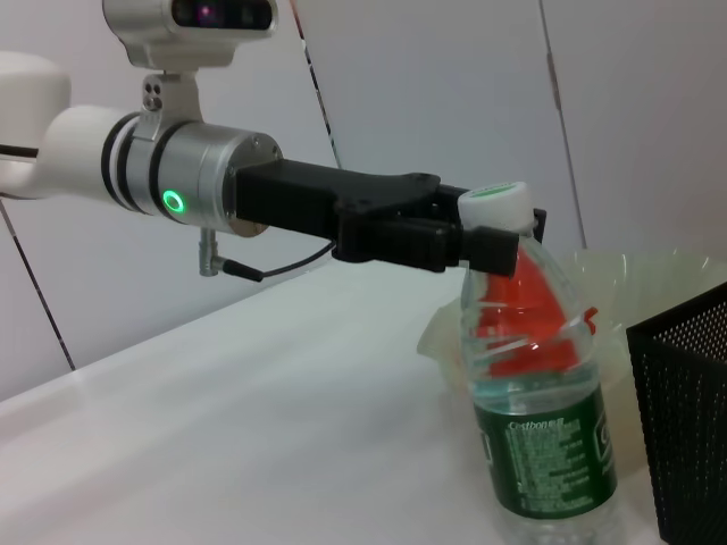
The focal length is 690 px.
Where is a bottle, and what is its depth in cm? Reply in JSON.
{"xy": [531, 366], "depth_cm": 30.3}
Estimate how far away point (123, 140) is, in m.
0.360
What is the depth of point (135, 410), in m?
0.652
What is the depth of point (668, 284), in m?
0.507
